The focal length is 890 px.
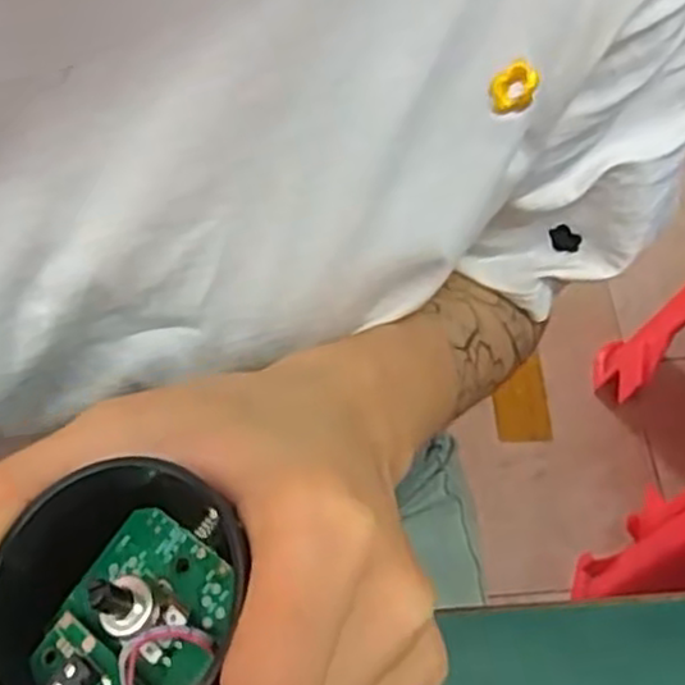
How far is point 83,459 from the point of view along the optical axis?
0.18m

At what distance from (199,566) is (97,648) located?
0.082 feet

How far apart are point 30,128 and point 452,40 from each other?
0.11 meters

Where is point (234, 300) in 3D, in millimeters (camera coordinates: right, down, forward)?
(-32, -12, 252)

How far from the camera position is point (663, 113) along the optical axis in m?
0.31

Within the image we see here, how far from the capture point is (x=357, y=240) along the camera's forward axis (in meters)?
0.25

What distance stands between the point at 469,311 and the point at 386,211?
0.10 metres

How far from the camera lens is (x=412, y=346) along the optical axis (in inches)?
11.44

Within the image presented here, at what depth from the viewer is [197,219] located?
237 millimetres

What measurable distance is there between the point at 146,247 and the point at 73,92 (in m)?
0.04

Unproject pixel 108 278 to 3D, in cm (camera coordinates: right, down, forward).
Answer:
(-6.6, -1.8, 24.2)

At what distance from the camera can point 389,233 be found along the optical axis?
0.25m

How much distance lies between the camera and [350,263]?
10.03 inches

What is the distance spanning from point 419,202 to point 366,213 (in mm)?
16

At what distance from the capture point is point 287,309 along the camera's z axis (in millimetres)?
259

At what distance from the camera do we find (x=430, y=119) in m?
0.24

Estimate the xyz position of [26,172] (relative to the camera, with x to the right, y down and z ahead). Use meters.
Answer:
(-0.082, -0.044, 0.223)

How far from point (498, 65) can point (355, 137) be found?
0.04m
